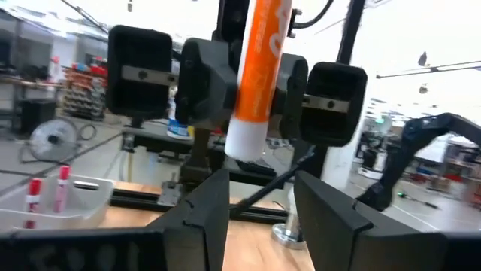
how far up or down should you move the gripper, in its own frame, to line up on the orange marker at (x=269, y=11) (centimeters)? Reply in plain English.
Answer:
The orange marker is 6.9 cm up.
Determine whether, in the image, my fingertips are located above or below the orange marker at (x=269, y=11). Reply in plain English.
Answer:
In the image, the fingertips are below the orange marker at (x=269, y=11).
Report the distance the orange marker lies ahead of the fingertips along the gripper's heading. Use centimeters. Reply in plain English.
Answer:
0.8 cm more.
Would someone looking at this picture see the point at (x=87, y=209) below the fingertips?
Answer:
Yes.
